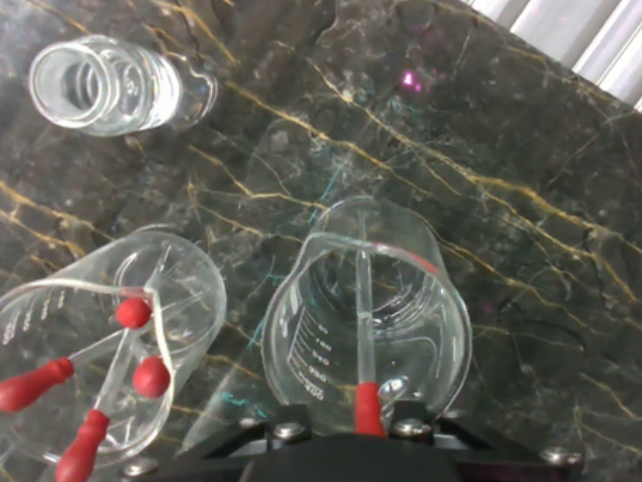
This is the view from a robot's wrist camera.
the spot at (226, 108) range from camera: 13.5 in
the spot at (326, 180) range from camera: 13.6 in
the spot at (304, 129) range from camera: 13.4 in
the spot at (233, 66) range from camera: 13.3 in
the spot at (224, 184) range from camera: 13.8 in
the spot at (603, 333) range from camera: 13.7 in
